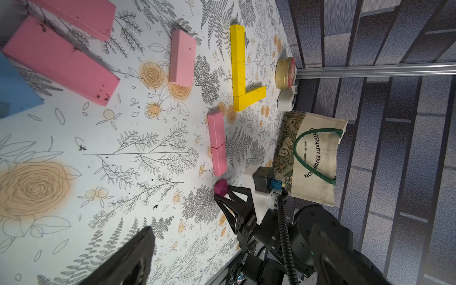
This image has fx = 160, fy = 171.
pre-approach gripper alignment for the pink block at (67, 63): left 0.124 meters, up 0.083 meters
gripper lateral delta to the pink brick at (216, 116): left 0.024 meters
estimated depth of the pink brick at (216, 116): 0.283 meters
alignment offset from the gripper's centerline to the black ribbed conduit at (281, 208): right 0.072 meters, down 0.092 meters
